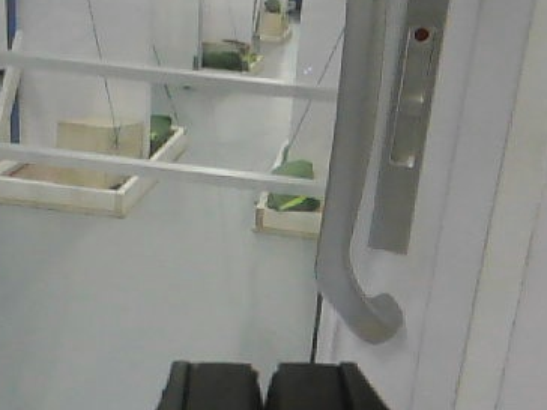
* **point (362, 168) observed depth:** 46.6 cm
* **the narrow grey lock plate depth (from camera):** 48.5 cm
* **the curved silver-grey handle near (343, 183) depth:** 46.5 cm
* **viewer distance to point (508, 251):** 52.8 cm
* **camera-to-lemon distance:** Not visible
